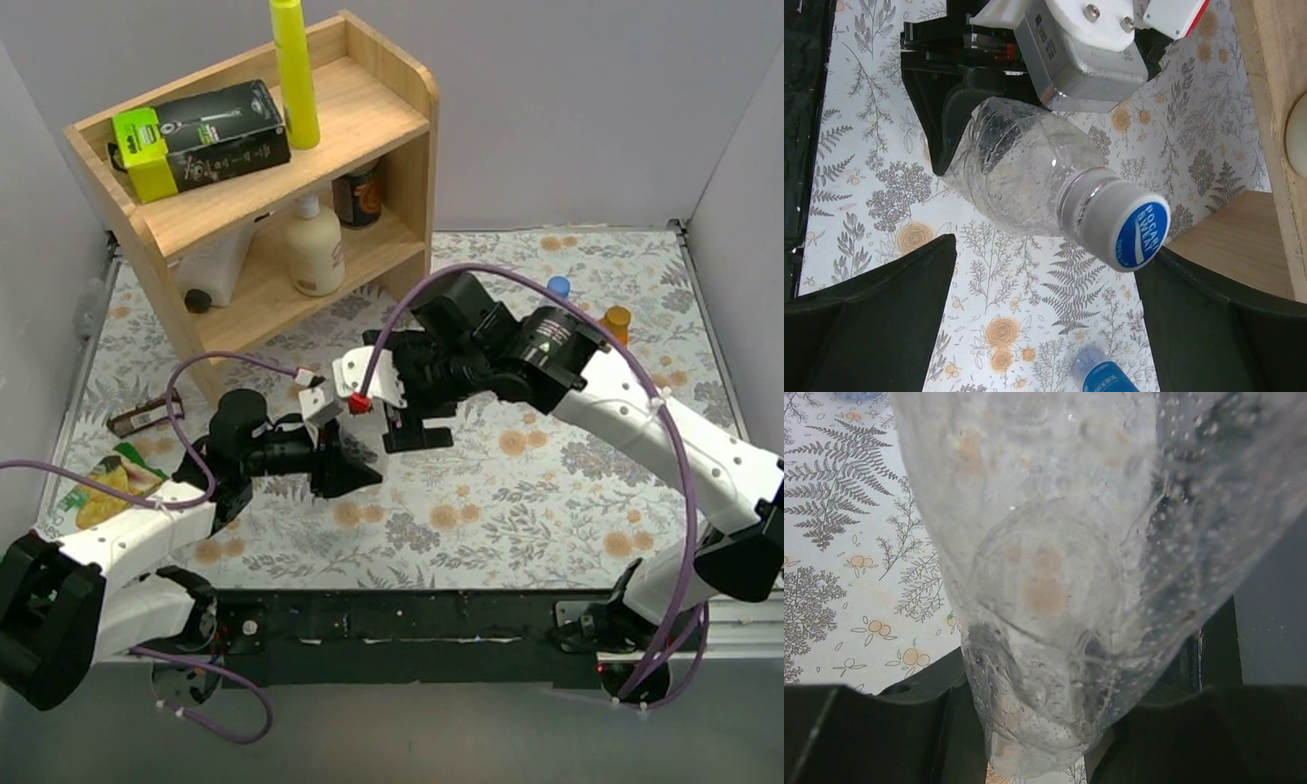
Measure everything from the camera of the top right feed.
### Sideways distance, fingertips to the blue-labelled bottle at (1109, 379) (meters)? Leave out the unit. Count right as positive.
+0.084

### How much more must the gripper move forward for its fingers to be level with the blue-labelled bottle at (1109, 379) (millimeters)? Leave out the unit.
6

